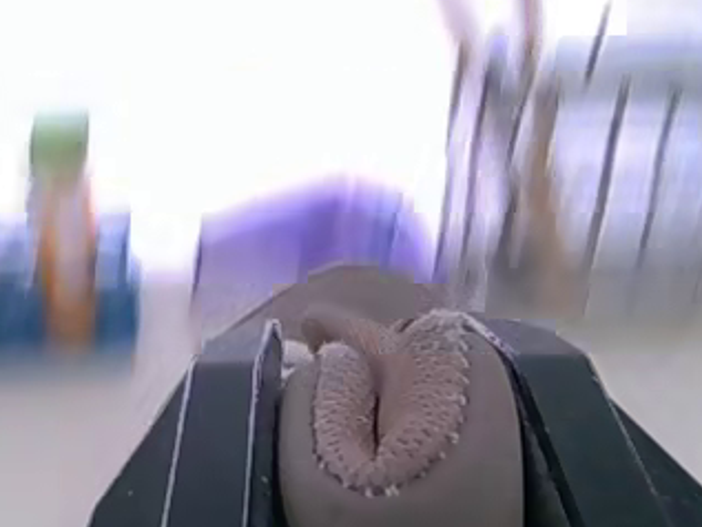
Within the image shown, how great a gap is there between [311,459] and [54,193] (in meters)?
0.46

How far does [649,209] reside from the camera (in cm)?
53.6

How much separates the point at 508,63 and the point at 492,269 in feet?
0.40

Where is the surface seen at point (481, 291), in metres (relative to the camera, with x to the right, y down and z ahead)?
(0.077, 0.017, 0.528)

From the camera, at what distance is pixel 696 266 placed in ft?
1.80

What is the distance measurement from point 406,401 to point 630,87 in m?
0.48

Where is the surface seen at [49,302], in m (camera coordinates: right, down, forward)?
(-0.169, 0.021, 0.472)

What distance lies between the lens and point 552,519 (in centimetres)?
6.4

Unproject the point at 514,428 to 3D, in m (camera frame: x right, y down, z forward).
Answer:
(0.013, 0.013, 0.070)

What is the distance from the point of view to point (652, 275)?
54.0 centimetres

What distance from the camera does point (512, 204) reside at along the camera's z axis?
0.53 meters

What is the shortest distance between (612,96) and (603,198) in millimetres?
59

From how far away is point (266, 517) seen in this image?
0.203ft

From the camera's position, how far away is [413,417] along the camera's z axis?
7.1cm

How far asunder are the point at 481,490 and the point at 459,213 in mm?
475

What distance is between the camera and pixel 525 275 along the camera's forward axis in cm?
52.9

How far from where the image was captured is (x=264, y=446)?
0.225ft
